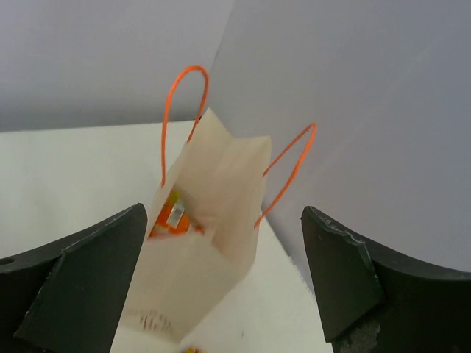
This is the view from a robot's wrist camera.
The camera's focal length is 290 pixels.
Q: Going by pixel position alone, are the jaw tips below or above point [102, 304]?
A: above
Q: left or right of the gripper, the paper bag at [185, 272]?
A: left
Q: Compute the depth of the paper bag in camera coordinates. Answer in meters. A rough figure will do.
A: 0.27
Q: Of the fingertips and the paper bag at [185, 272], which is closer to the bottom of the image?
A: the paper bag at [185, 272]
